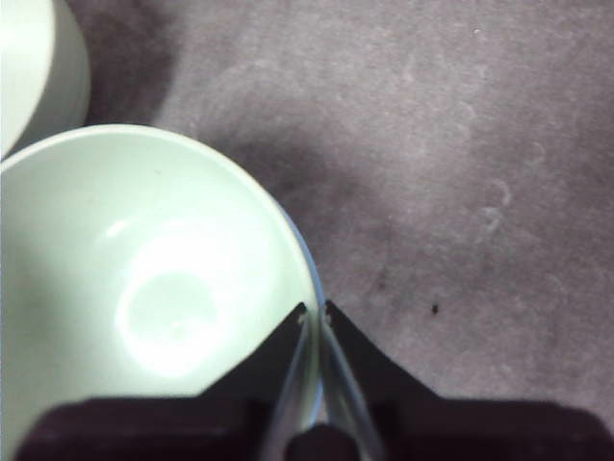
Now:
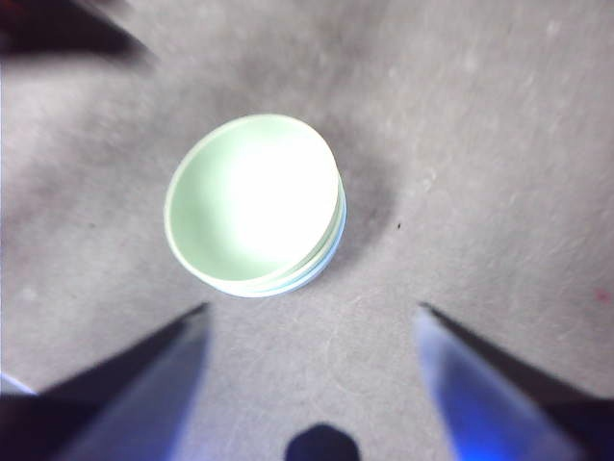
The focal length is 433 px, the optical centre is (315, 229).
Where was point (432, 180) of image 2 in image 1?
[503, 208]
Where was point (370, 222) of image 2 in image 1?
[376, 300]
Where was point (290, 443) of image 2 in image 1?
out of view
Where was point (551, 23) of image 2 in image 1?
out of view
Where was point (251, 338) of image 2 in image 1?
out of view
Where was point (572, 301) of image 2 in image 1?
out of view
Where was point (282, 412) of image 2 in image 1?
out of view
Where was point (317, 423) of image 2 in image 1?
out of view
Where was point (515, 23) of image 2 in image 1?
out of view
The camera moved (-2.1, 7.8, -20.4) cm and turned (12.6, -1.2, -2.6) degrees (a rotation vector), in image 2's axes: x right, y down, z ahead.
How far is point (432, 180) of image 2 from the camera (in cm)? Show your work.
Match in image 1: (503, 208)
Lens distortion: small
Without the rotation = (503, 208) rotated by (-12.6, 1.2, 2.6) degrees = (516, 313)
Parallax in y = 313 - 180 = 133 px
Pixels from centre = 313 - 229 = 84 px
Depth = (focal length * move down - pixels from centre * move ahead) / parallax = (433 * 7.8 - 84 * (-20.4)) / 133 = (3377.4 - (-1713.6)) / 133 = 5091 / 133 = 38.3 cm
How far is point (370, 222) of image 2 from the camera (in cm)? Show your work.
Match in image 1: (376, 300)
Lens distortion: small
Without the rotation = (376, 300) rotated by (-12.6, 1.2, 2.6) degrees = (384, 407)
Parallax in y = 407 - 222 = 185 px
Pixels from centre = 407 - 229 = 178 px
Depth = (focal length * move down - pixels from centre * move ahead) / parallax = (433 * 7.8 - 178 * (-20.4)) / 185 = (3377.4 - (-3631.2)) / 185 = 7008.6 / 185 = 37.9 cm
